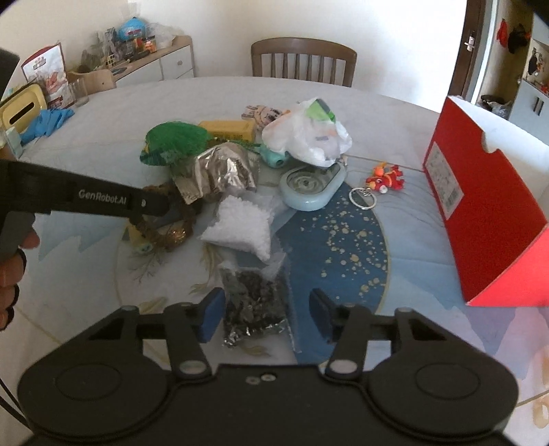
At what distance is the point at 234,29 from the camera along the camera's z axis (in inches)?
35.19

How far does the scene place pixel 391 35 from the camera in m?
0.78

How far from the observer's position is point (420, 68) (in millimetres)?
859

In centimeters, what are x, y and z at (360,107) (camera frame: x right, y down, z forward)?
(16.7, -23.1, 40.5)

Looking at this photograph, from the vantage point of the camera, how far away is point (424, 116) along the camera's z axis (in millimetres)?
414

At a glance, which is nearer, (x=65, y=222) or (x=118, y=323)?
(x=118, y=323)

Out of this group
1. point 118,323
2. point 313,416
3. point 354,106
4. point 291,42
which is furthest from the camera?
point 291,42

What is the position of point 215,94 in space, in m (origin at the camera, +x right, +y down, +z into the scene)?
(-0.104, -0.272, 0.439)

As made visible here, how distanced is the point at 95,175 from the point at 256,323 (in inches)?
11.82

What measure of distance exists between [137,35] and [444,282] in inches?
53.17

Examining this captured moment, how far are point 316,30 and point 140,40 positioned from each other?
30.50 inches

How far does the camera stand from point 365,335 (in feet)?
0.23

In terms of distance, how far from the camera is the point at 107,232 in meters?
0.22

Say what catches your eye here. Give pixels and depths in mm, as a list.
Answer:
- dark bag (254,305): 157 mm
- counter (103,274): 193 mm

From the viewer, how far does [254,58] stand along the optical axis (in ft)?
2.97

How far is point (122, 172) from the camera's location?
0.939 feet

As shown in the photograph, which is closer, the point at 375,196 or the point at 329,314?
the point at 329,314

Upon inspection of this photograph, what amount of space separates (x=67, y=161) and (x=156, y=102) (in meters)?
0.22
